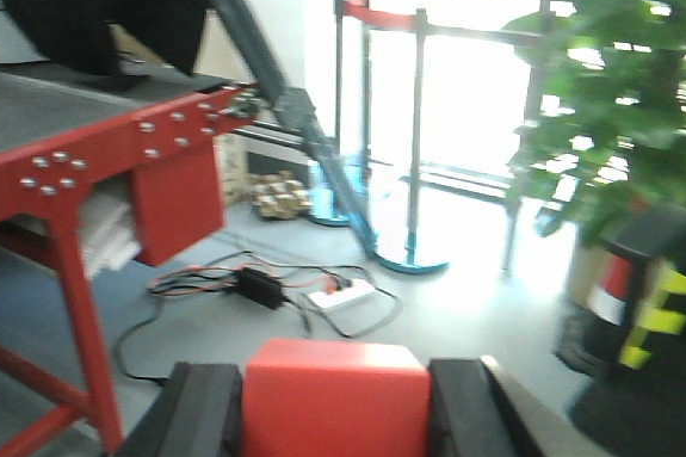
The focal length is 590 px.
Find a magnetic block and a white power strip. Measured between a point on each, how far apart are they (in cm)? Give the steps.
Magnetic block: at (335, 411), depth ≈ 9.8 cm
White power strip: at (346, 294), depth ≈ 201.7 cm
Offset across the image ≈ 17.5 cm
Depth offset = 201.7 - 9.8 = 191.9 cm
Total distance = √(offset across the image² + depth offset²) = √(17.5² + 191.9²) = 192.7 cm
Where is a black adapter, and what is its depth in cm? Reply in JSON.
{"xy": [257, 285], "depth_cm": 197.7}
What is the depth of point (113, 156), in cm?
104.6
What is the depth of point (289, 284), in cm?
206.8
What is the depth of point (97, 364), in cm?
123.4
